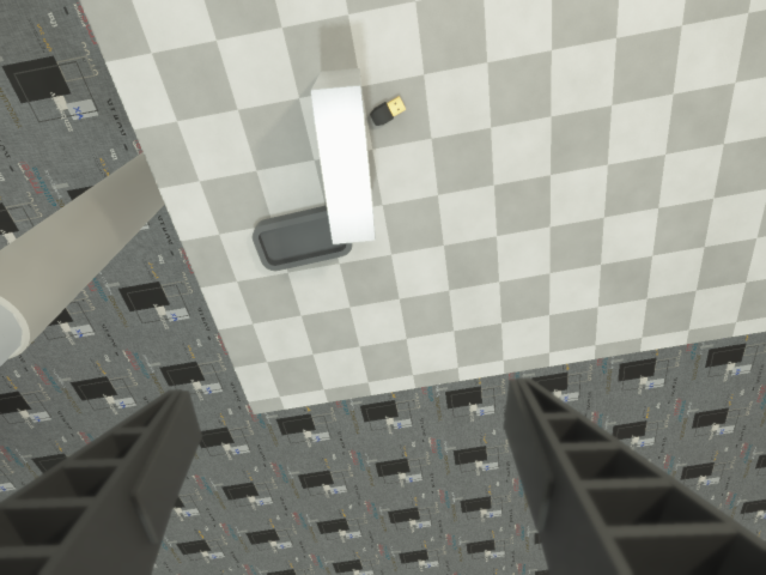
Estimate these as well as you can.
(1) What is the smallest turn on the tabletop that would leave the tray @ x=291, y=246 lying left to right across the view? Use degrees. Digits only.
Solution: 12
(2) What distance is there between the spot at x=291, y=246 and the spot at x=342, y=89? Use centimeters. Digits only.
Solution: 19.2
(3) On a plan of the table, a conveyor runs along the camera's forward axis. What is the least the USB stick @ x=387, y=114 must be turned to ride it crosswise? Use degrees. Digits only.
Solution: 28
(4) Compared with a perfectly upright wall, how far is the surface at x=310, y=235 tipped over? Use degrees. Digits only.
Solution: 90
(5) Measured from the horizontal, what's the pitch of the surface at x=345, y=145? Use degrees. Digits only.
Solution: 0
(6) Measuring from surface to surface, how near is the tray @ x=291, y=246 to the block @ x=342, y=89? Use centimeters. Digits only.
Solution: 0.7
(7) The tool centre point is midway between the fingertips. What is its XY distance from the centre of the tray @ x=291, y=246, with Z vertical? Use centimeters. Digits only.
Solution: 11.0
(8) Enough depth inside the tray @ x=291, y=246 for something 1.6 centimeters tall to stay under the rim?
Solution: Nope
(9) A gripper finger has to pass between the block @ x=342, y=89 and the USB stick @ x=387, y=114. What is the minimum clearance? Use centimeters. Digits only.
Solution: 0.5
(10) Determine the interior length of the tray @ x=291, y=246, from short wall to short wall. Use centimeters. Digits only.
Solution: 7.9
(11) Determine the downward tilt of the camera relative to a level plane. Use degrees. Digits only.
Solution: 60
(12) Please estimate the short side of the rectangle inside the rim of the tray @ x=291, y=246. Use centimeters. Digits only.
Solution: 3.7
